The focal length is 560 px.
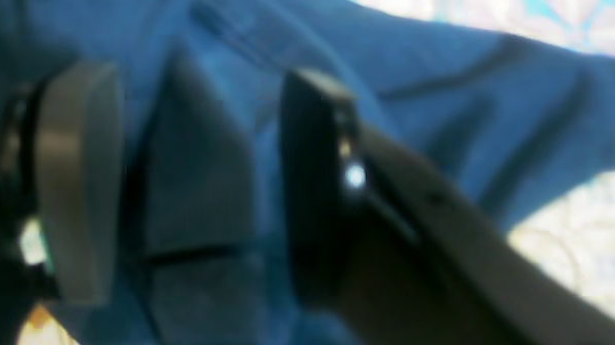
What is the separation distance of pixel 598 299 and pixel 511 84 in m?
0.09

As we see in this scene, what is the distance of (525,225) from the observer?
23.2cm

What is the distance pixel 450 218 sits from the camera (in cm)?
8.0

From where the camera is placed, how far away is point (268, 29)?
194mm

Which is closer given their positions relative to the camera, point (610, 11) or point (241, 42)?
point (241, 42)

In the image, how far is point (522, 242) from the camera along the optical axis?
23.3 centimetres

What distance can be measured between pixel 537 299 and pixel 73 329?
0.546 ft

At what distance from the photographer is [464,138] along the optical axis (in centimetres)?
19.9

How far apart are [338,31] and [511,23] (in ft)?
0.26

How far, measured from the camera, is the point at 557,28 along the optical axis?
0.807 ft

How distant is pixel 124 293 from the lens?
0.18 meters

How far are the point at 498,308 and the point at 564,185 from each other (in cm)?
17.3

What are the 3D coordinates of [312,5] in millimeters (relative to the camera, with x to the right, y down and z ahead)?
(1, -63, 213)

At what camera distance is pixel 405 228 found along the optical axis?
8.2cm

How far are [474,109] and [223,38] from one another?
8.7cm

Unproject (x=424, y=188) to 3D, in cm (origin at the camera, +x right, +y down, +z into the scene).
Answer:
(1.6, 0.2, 8.6)

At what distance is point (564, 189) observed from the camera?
9.00 inches

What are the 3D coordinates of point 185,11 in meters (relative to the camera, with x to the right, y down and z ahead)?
(-0.043, -0.056, 0.189)
